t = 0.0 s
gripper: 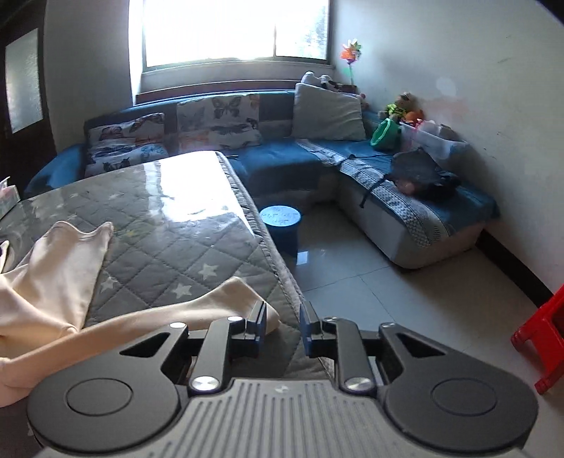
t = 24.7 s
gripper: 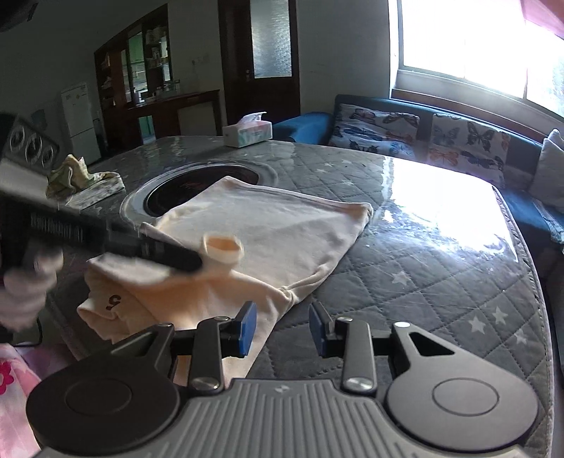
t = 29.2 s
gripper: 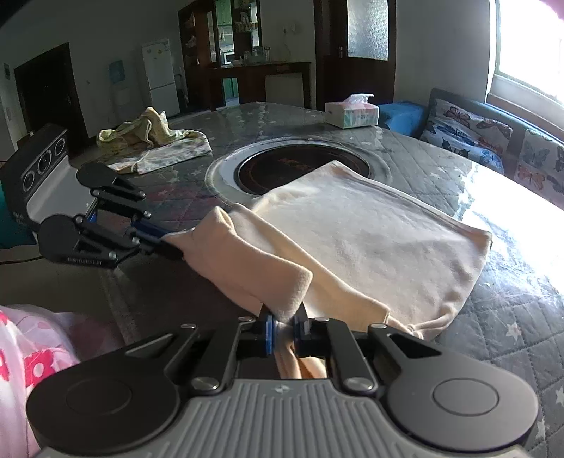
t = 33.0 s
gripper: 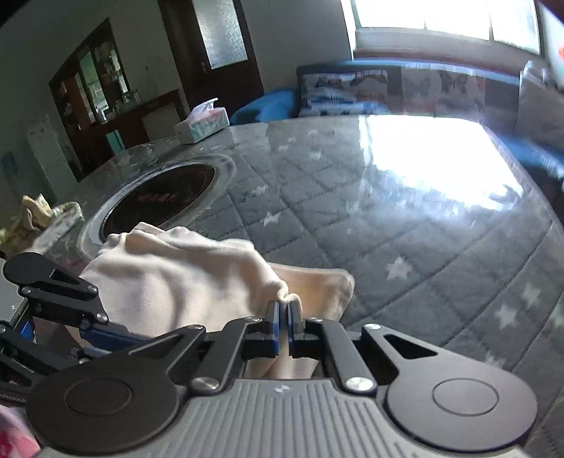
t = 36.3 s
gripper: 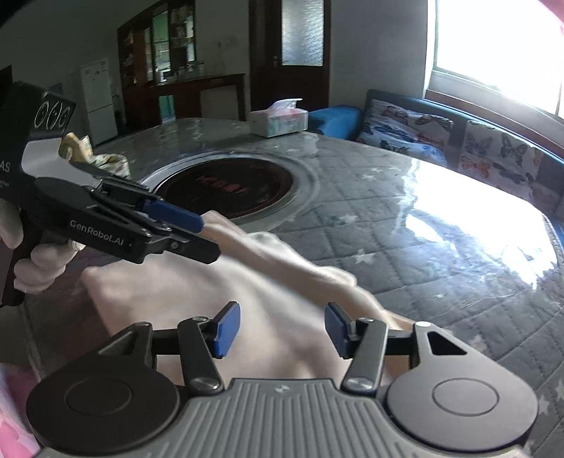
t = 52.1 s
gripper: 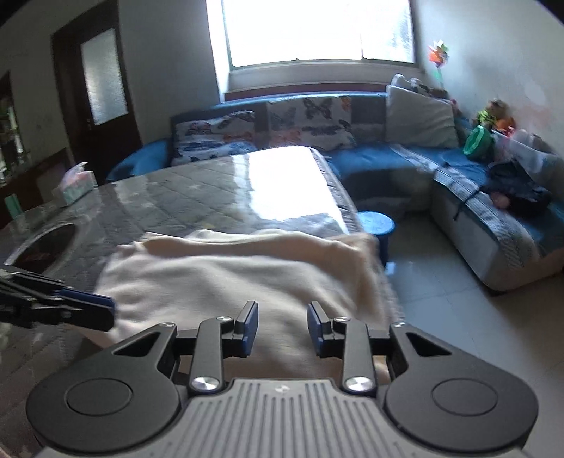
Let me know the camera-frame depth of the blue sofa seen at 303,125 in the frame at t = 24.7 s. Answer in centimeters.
Relative to the camera, the blue sofa seen at 303,125 in the frame at t = 24.7 s sits at a depth of 151cm.
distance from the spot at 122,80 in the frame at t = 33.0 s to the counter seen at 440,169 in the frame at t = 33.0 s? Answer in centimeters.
The vector from the spot at 122,80 in the frame at t = 33.0 s to the counter seen at 440,169 in the frame at t = 33.0 s has a length of 377cm.
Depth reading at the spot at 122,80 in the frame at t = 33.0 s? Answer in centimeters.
The z-distance from the camera to the spot at 122,80 in the frame at t = 33.0 s is 246cm.
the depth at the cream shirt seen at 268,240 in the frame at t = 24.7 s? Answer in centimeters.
In camera coordinates, the cream shirt seen at 268,240 in the frame at t = 24.7 s has a depth of 33cm.
